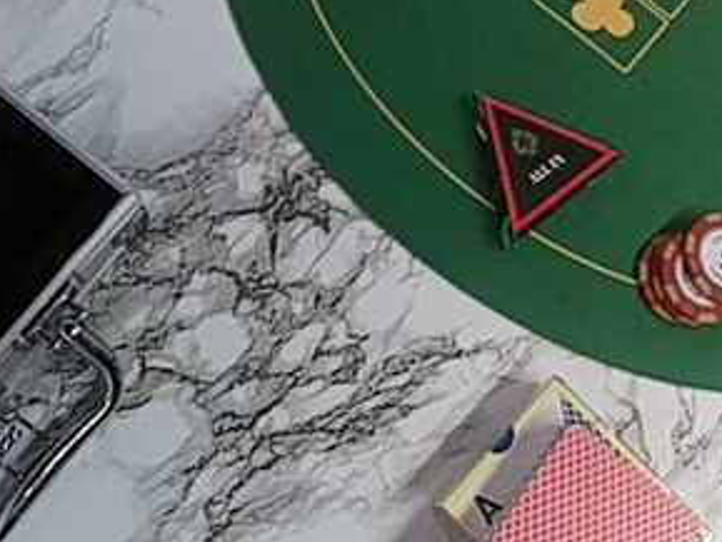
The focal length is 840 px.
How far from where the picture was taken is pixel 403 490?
1.017 feet

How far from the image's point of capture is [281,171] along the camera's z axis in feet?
1.13

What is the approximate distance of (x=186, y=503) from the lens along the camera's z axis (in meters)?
0.30

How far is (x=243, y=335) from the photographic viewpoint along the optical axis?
0.32 m

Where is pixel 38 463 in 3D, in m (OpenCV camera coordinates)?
(-0.121, 0.072, 0.296)

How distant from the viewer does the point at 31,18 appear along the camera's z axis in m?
0.36

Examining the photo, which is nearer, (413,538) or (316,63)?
(413,538)

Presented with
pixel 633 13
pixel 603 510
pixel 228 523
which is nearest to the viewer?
pixel 603 510

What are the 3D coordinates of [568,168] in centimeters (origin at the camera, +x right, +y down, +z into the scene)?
(8.6, -4.3, 34.2)

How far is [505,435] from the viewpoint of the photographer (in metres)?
0.30

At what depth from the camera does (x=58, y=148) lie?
307 millimetres

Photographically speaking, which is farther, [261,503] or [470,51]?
[470,51]

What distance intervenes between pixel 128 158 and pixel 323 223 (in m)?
0.09

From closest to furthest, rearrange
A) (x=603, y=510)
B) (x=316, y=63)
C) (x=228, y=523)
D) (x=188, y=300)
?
(x=603, y=510)
(x=228, y=523)
(x=188, y=300)
(x=316, y=63)

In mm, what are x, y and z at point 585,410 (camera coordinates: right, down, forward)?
(85, 51, 305)

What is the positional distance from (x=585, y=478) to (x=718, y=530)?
8.4 centimetres

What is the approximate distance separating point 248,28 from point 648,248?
0.20m

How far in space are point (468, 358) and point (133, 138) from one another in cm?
16.4

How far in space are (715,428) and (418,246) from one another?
0.15 metres

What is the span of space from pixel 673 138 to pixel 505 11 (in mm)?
95

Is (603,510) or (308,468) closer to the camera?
(603,510)

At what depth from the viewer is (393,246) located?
33.8 centimetres

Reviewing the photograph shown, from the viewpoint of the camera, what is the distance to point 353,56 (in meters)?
0.36
